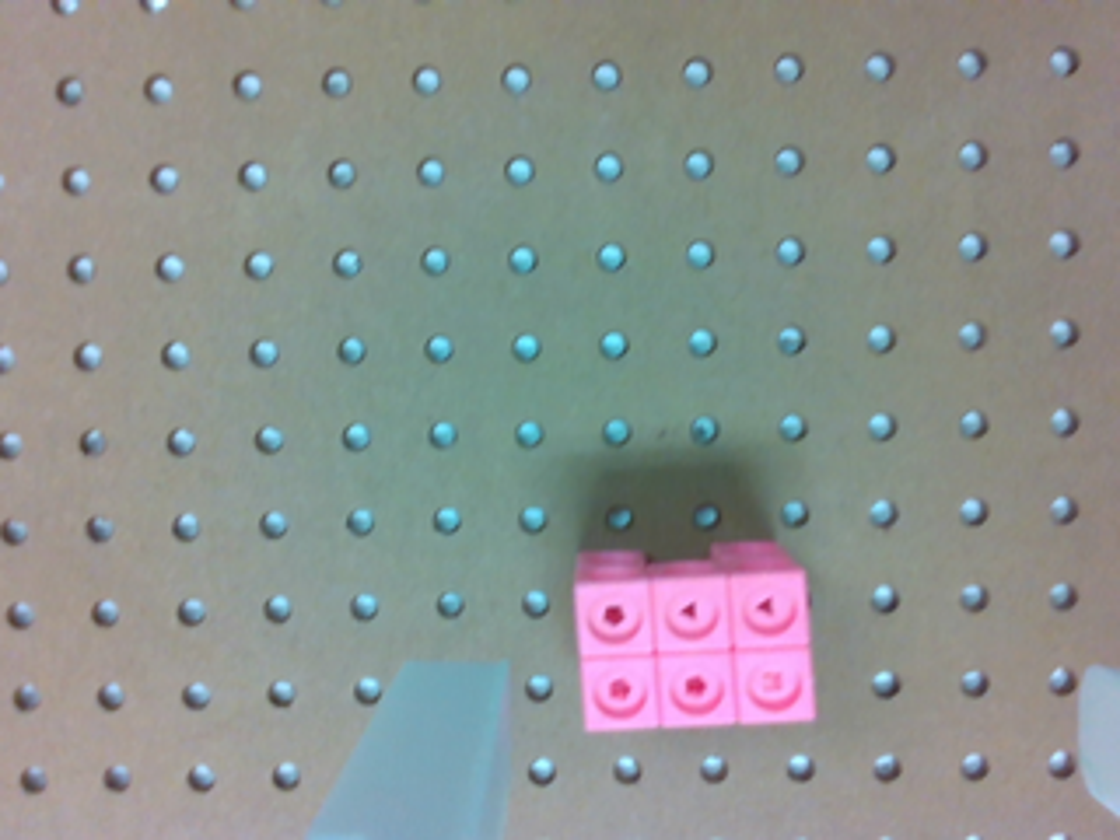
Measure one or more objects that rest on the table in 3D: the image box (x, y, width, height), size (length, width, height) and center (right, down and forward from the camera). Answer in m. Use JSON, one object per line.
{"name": "pink toy block", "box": [710, 542, 102, 109], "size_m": [0.022, 0.020, 0.040], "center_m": [0.053, 0.045, 0.293]}
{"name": "pink toy block", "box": [574, 550, 80, 108], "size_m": [0.021, 0.020, 0.040], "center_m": [0.014, 0.048, 0.294]}

